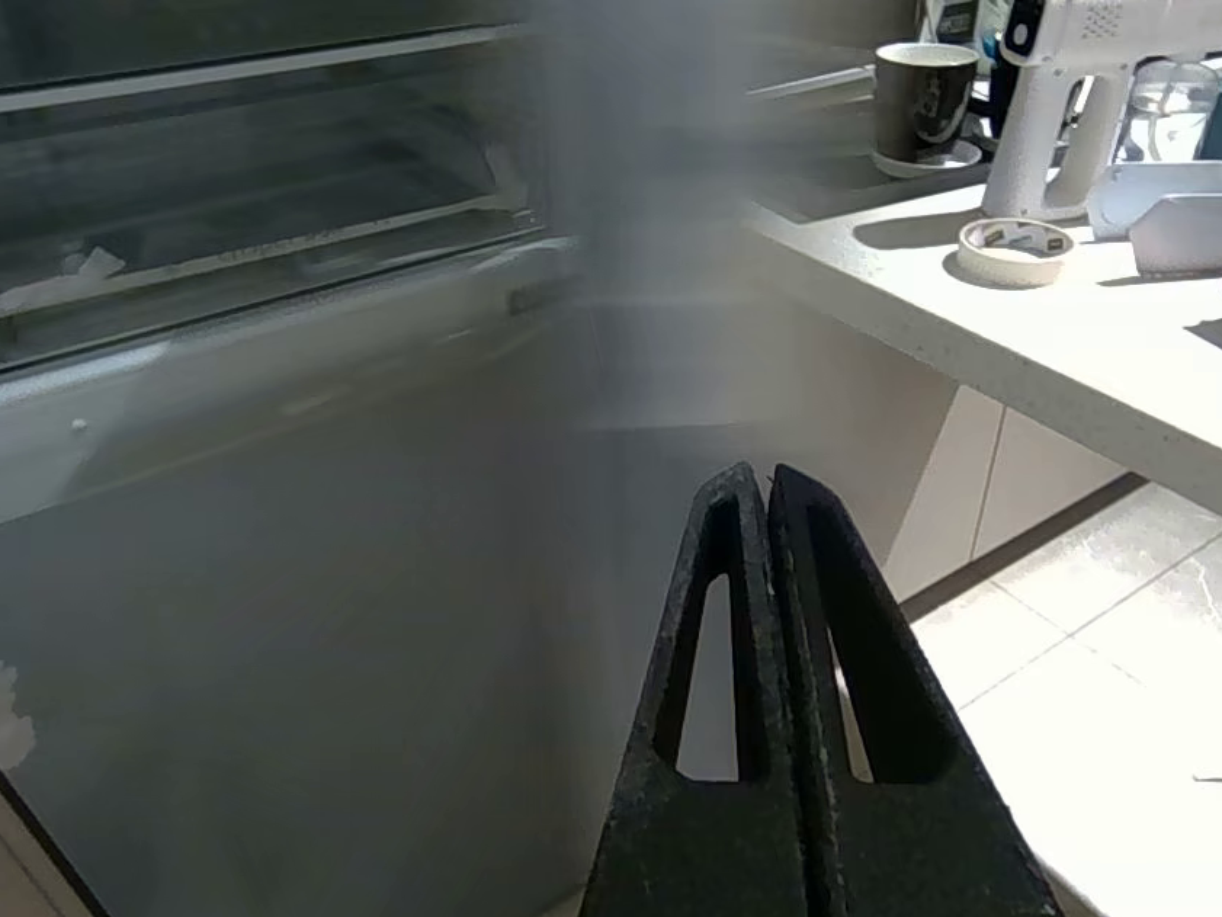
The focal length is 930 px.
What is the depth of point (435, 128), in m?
0.658
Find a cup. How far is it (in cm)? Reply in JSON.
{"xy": [927, 98], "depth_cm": 76.7}
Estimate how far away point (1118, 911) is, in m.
1.158
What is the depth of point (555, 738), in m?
0.961
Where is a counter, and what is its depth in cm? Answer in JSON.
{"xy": [1058, 350], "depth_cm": 56.7}
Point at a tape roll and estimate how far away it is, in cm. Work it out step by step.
Location: (1014, 250)
Opposite edges: (953, 252), (1068, 252)
Apparent span = 1068 - 953 = 115 px
Real span ≈ 8.7 cm
Distance from the camera = focal length · real span / apparent span = 930 · 8.7 / 115 = 70.4 cm
